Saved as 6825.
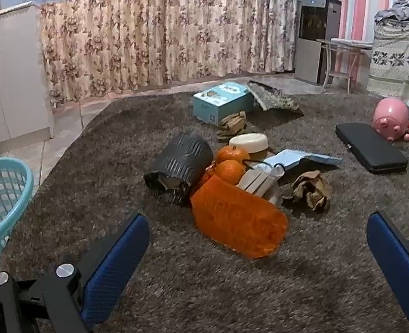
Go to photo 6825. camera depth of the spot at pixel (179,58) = 2.453 m
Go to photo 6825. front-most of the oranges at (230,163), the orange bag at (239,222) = the orange bag
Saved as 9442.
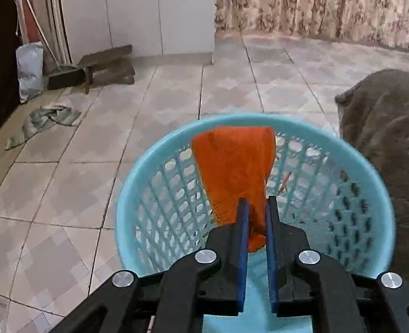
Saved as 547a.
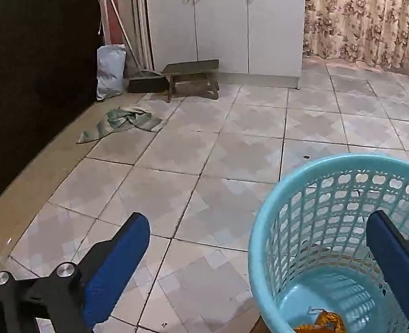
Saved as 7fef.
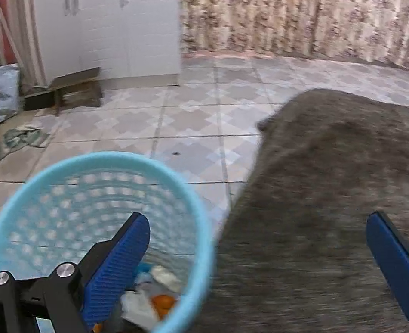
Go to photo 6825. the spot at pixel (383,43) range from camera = 1.681 m
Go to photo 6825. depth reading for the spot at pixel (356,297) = 0.182 m
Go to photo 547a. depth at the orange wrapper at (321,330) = 0.275 m
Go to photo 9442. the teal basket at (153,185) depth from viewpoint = 0.279 m
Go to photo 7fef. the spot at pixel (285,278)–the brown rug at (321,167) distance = 0.145 m
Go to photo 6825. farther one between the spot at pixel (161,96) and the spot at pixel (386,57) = the spot at pixel (386,57)
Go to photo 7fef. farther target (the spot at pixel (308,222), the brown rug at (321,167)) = the brown rug at (321,167)
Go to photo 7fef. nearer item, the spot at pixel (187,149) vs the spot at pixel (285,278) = the spot at pixel (285,278)
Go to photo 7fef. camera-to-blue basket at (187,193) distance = 0.266 m
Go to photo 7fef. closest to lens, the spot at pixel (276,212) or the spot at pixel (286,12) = the spot at pixel (276,212)
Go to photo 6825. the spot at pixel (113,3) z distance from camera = 1.894 m
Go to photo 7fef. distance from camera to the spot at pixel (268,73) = 1.815 m
